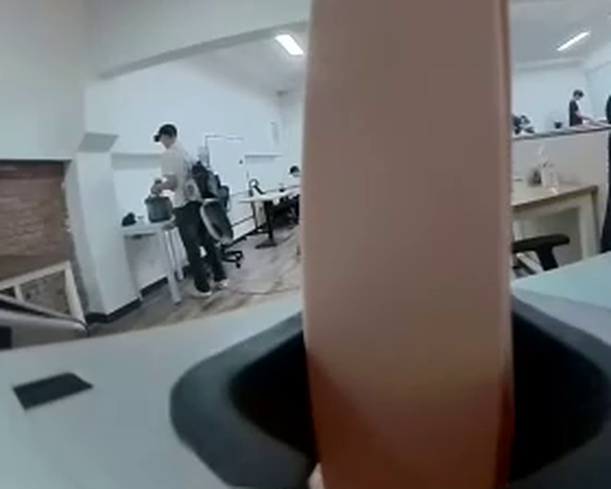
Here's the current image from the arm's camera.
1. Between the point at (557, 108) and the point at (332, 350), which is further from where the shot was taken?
The point at (557, 108).
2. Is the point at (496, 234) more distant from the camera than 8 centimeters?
No.
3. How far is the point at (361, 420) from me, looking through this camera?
8.1 centimeters.
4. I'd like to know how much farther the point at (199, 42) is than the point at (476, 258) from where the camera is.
242.7 centimeters.
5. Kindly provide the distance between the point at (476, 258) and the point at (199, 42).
305.8 centimeters.
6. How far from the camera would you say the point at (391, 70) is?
5.9 centimeters.
